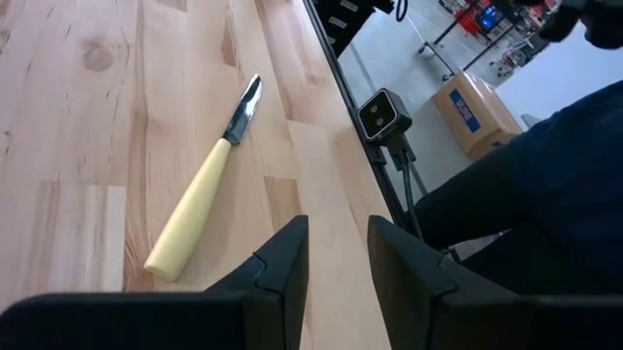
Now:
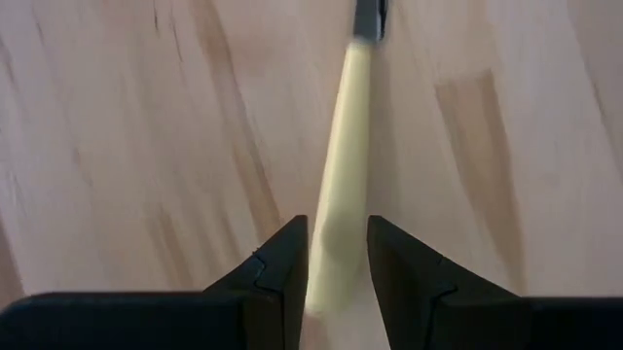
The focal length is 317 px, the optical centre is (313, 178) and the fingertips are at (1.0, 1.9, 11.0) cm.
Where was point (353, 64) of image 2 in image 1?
[218, 150]
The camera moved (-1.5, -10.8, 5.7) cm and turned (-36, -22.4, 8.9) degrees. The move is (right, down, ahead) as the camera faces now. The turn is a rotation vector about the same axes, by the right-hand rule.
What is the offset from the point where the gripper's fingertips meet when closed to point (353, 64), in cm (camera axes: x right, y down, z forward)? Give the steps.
In image 1: (218, 150)
Lens distortion: small
With the camera's turn undone = (218, 150) rotated by (36, 22.4, -8.9) degrees = (317, -81)
Disparity in y = -81 − 64 = -145 px
Pixels from centre = -81 − 178 = -259 px
Depth = (focal length × move down − pixels from centre × move ahead) / disparity = (317 × (-10.8) − (-259) × 5.7) / (-145) = (-3423.6 − (-1476.3)) / (-145) = -1947.3 / (-145) = 13.4 cm
Right of the camera = (x − centre x) × depth / focal length = (353 − 313) × 13.4 / 317 = 1.7 cm
Down from the camera = (y − centre y) × depth / focal length = (64 − 178) × 13.4 / 317 = -4.8 cm
From the fingertips = (right, down, depth) − fingertips = (1.7, -4.8, 13.4) − (1.0, 1.9, 11.0) = (0.7, -6.7, 2.4) cm
Would closing now pinch that exact spot? no
